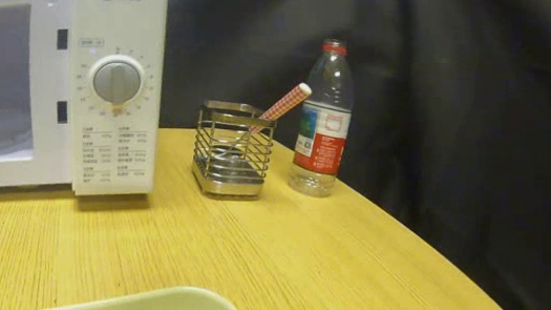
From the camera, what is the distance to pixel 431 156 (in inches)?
25.59

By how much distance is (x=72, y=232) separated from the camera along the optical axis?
0.786 feet

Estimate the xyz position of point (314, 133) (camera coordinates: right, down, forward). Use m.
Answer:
(0.048, -0.030, 0.417)

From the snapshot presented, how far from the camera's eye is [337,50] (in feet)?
1.31

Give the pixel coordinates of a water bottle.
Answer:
[323,120]

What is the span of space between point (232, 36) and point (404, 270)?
0.52 meters

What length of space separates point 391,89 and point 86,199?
0.64m

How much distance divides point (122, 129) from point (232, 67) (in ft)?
1.29

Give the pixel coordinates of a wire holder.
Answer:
(233, 148)

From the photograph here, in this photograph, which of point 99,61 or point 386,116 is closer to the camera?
point 99,61

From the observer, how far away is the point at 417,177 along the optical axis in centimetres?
67.8

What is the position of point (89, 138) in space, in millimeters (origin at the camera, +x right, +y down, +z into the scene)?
(-158, -23, 270)

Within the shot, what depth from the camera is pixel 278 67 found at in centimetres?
66.7

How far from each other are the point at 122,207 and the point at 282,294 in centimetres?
17.9

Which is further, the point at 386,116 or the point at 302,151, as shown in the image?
the point at 386,116

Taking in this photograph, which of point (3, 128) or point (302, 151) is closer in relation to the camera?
point (3, 128)

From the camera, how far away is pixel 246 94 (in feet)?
2.17

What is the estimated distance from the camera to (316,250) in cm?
31.1

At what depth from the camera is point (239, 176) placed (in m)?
0.39
